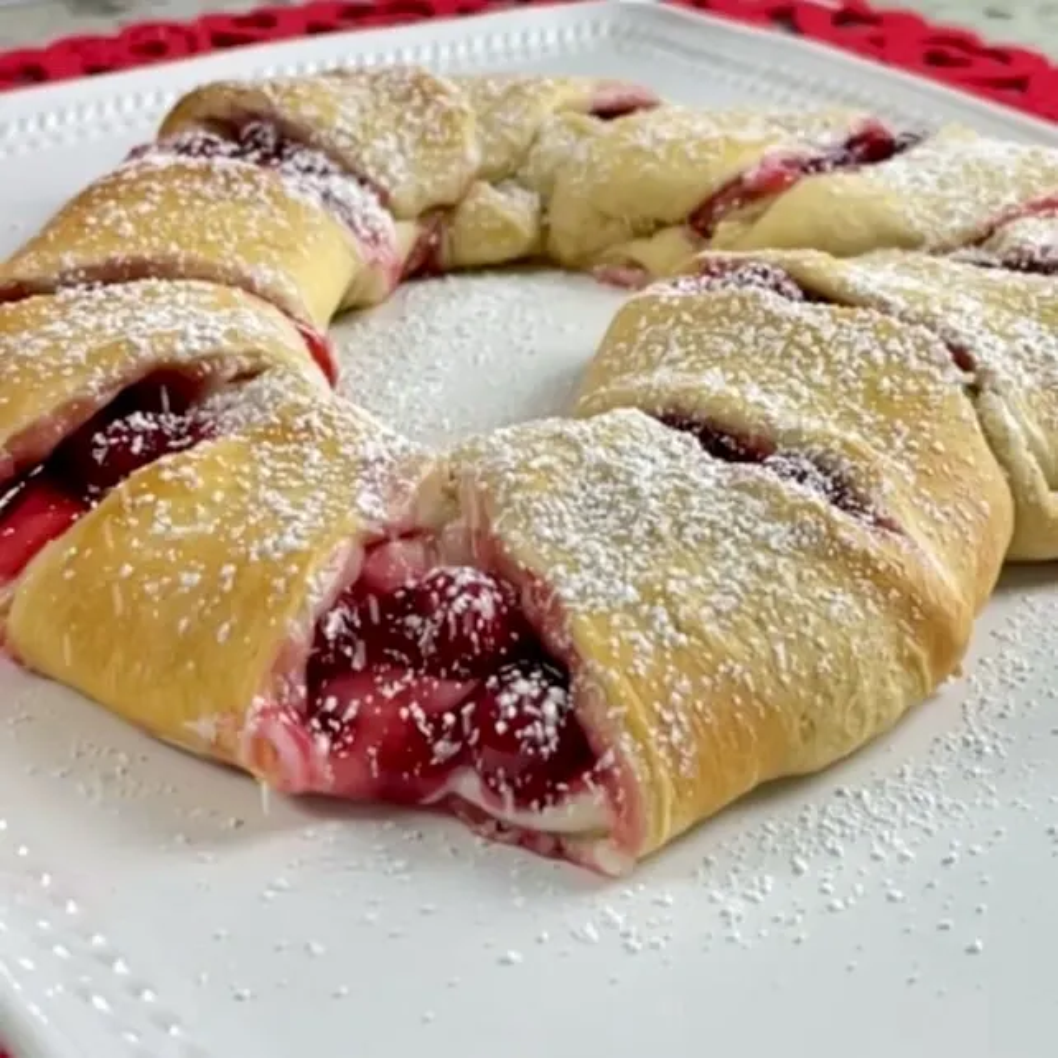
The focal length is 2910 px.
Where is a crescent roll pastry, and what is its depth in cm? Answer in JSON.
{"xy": [688, 628], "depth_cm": 44.9}
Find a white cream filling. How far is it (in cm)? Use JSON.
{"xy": [534, 819], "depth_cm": 43.9}
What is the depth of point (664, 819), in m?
0.43
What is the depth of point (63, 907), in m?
0.43
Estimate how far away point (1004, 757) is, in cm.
46.7
